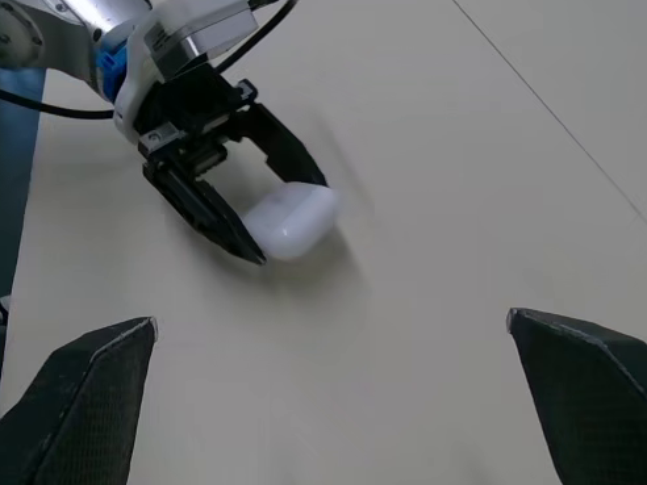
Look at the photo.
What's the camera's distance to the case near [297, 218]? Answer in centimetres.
Looks like 27.2 centimetres.
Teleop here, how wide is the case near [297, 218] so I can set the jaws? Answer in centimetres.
My estimate is 5.2 centimetres.
